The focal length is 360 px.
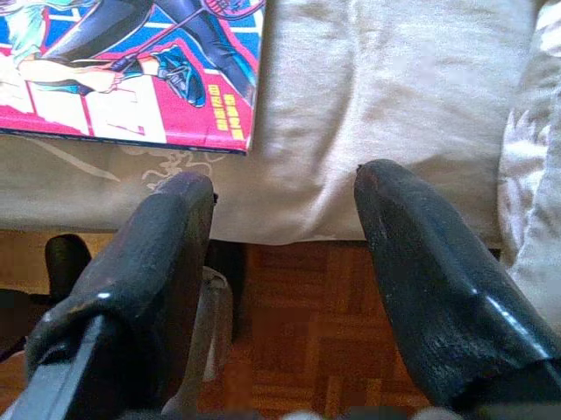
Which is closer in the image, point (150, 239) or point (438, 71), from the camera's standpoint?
point (150, 239)

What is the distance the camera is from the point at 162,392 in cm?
6.4

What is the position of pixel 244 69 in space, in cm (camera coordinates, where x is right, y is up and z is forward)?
(-2.1, 8.6, 21.9)

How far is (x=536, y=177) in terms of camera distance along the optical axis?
0.621 ft

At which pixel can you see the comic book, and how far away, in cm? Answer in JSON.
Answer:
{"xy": [132, 71], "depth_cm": 22.0}

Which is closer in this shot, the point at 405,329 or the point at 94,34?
the point at 405,329

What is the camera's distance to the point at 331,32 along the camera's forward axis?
0.730 ft

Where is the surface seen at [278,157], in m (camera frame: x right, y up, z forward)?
(0.001, 0.033, 0.236)

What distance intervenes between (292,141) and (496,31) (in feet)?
0.455

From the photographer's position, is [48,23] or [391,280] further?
[48,23]

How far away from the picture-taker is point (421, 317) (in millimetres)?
65

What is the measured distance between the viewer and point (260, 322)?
73.6cm

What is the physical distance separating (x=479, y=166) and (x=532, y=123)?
4.1 cm

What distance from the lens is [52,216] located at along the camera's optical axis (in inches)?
10.40

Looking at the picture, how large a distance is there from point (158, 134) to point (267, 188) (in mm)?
80

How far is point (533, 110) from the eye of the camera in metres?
0.188

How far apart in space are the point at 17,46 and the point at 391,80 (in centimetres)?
23.5

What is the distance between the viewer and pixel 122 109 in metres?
0.224
